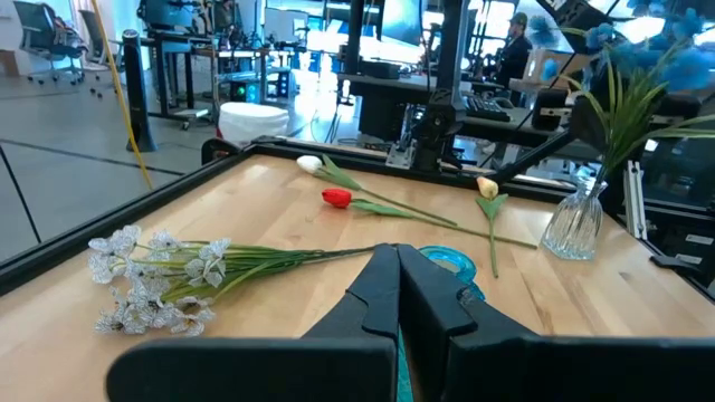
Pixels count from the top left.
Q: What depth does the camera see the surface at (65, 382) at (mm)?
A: Approximately 248 millimeters
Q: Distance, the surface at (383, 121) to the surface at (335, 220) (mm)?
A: Approximately 927 millimeters
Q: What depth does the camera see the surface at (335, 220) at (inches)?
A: Approximately 20.9 inches
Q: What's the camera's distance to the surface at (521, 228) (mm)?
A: Approximately 589 millimeters
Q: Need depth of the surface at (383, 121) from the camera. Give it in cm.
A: Approximately 138.4 centimeters
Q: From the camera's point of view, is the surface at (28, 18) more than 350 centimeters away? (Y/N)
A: Y
